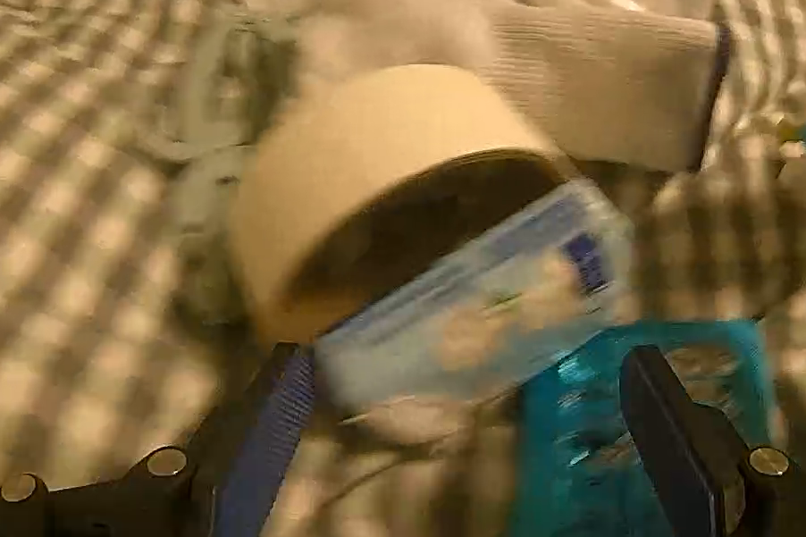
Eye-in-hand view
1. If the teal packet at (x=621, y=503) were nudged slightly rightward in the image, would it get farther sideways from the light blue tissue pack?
yes
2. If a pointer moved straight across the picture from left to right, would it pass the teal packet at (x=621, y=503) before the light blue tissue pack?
no
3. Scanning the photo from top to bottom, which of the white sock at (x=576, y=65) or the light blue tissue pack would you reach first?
the white sock
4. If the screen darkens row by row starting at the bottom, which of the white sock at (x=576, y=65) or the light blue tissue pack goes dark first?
the light blue tissue pack
